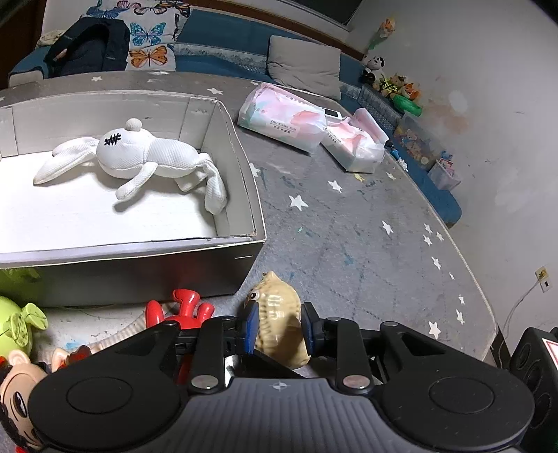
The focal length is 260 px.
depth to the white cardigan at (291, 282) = White cardigan not visible.
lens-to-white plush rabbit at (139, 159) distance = 8 inches.
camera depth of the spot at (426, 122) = 68 inches.
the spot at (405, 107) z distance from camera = 66 inches.
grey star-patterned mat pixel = (366, 237)
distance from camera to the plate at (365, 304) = Not found.
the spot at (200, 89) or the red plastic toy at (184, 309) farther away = The spot at (200, 89).
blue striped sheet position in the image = Not in the image.
